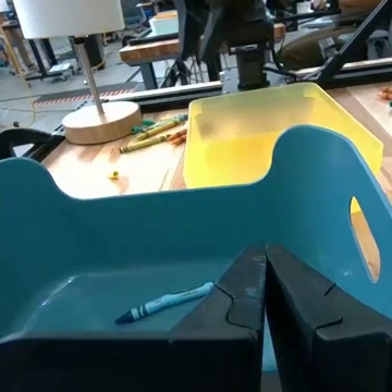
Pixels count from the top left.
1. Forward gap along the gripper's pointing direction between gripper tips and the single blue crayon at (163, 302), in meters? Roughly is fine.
around 0.14m
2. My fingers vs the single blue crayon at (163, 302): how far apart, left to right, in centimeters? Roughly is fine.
7cm to the left
